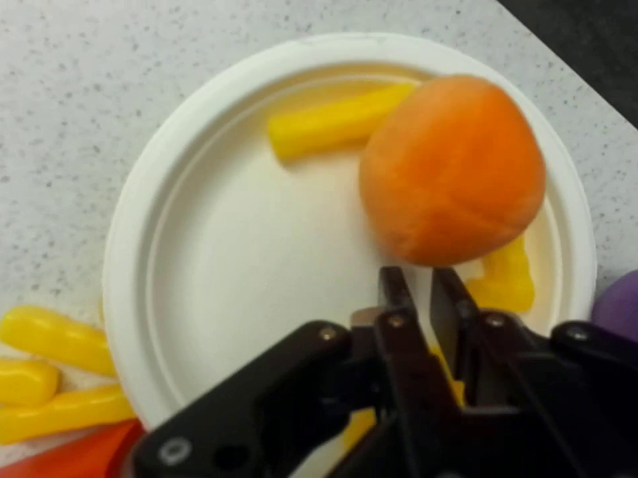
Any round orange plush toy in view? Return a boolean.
true
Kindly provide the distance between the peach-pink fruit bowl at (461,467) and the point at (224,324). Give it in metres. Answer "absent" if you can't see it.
absent
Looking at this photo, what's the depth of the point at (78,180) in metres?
approx. 0.166 metres
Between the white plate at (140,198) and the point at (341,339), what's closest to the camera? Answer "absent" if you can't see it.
the point at (341,339)
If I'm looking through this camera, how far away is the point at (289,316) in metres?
approx. 0.178 metres
